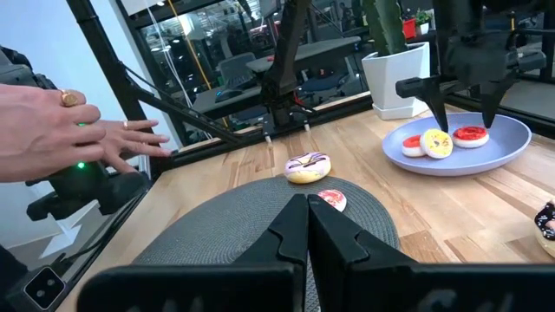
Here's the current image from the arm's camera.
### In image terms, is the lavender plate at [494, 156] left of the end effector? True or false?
false

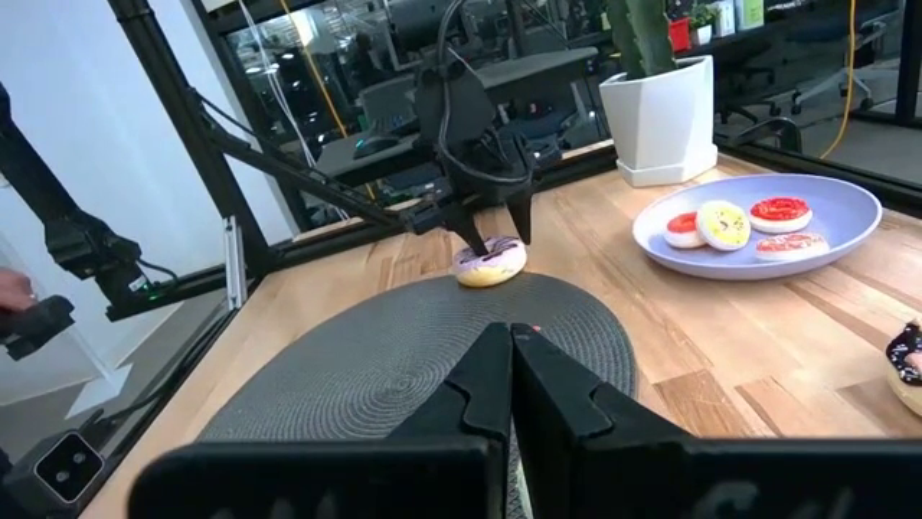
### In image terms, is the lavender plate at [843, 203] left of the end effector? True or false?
false

